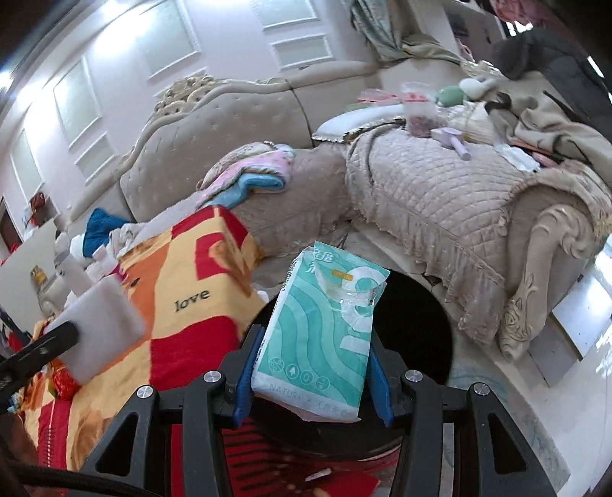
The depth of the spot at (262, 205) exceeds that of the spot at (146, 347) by 813 millimetres.
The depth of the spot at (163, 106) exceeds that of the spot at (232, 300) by 898 millimetres.
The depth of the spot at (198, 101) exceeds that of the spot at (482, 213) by 819 millimetres.
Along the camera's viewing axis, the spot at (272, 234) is 1128 millimetres out.
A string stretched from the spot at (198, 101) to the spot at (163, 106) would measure 284 millimetres.
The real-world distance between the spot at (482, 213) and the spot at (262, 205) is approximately 884 millimetres.
